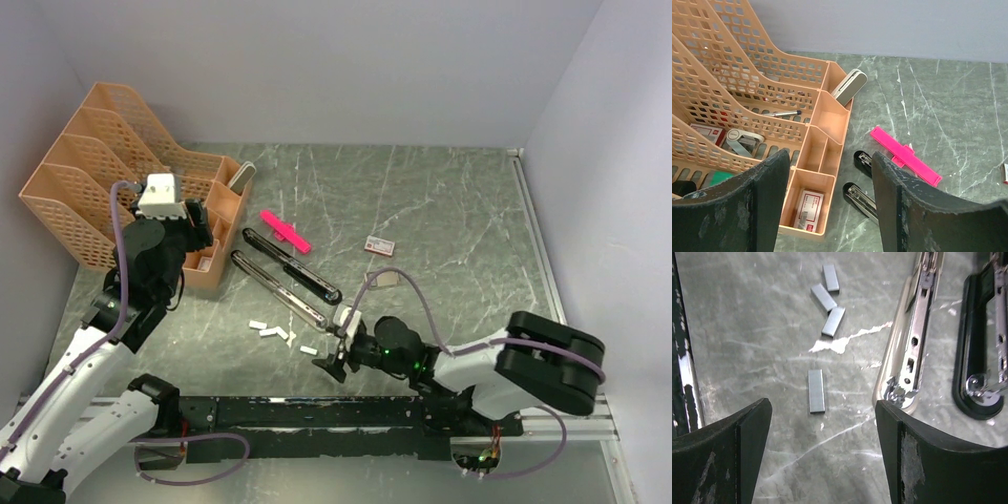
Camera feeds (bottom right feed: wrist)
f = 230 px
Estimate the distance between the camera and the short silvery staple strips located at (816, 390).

192 mm.

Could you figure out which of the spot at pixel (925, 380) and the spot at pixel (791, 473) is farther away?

The spot at pixel (925, 380).

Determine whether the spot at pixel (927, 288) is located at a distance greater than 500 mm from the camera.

No.

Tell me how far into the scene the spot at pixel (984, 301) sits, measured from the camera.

216 mm.

